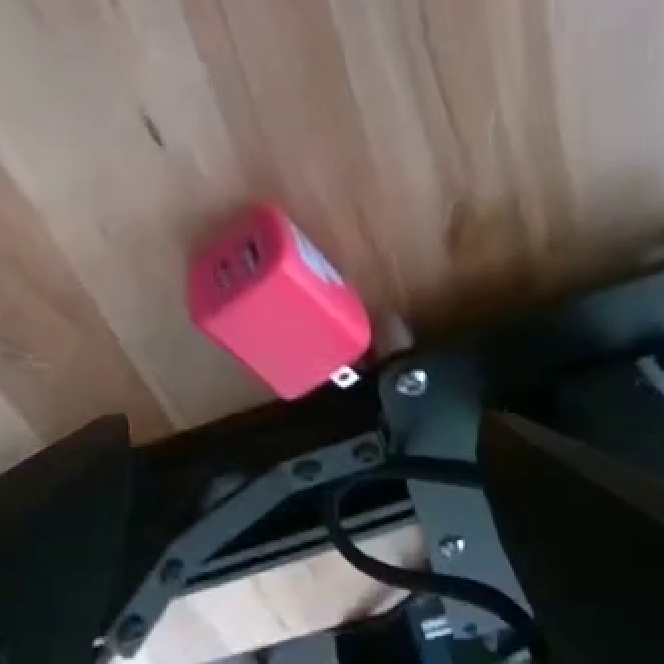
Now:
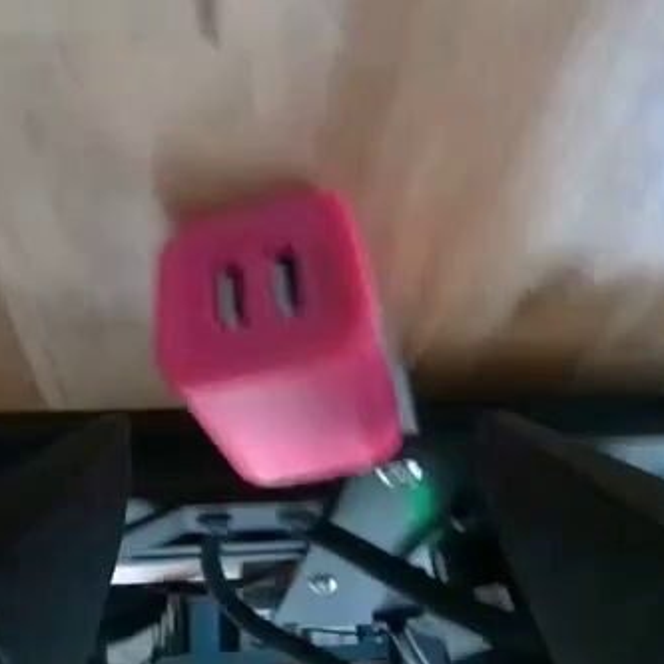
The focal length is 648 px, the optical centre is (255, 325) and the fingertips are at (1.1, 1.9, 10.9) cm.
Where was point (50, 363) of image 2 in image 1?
[164, 388]
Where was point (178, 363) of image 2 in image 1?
[201, 313]
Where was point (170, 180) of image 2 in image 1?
[177, 229]
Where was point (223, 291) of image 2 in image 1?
[221, 275]
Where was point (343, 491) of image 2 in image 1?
[386, 417]
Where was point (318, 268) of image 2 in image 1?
[263, 240]
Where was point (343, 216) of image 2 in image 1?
[274, 211]
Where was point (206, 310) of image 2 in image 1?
[213, 285]
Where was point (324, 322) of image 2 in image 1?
[267, 261]
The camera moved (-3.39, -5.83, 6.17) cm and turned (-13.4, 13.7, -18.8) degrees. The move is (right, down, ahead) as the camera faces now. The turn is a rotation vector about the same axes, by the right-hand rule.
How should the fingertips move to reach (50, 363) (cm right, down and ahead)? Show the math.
Same point in image 1: (164, 388)
Lens distortion: small
Corrected for the turn = (164, 388) rotated by (13.4, -13.7, 18.8) degrees = (6, 174)
Disparity in y = 174 - 363 = -189 px
Pixels from centre = 174 - 325 = -151 px
Depth = (focal length × move down - pixels from centre × move ahead) / disparity = (648 × (-5.83) - (-151) × 6.17) / (-189) = (-3777.84 - (-931.67)) / (-189) = -2846.17 / (-189) = 15.1 cm
Right of the camera = (x - centre x) × depth / focal length = (50 - 255) × 15.1 / 648 = -4.8 cm
Down from the camera = (y - centre y) × depth / focal length = (363 - 325) × 15.1 / 648 = 0.9 cm
From the fingertips = (right, down, depth) - fingertips = (-4.8, 0.9, 15.1) - (1.1, 1.9, 10.9) = (-5.9, -1.0, 4.2) cm
Between the fingers? no
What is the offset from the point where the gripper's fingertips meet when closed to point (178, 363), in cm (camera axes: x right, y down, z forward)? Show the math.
Same point in image 1: (201, 313)
Lens distortion: small
Corrected for the turn = (201, 313) rotated by (13.4, -13.7, 18.8) degrees = (70, 110)
Disparity in y = 110 - 363 = -253 px
Pixels from centre = 110 - 325 = -215 px
Depth = (focal length × move down - pixels from centre × move ahead) / disparity = (648 × (-5.83) - (-215) × 6.17) / (-253) = (-3777.84 - (-1326.55)) / (-253) = -2451.29 / (-253) = 9.7 cm
Right of the camera = (x - centre x) × depth / focal length = (178 - 255) × 9.7 / 648 = -1.2 cm
Down from the camera = (y - centre y) × depth / focal length = (363 - 325) × 9.7 / 648 = 0.6 cm
From the fingertips = (right, down, depth) - fingertips = (-1.2, 0.6, 9.7) - (1.1, 1.9, 10.9) = (-2.3, -1.3, -1.2) cm
Between the fingers? maybe
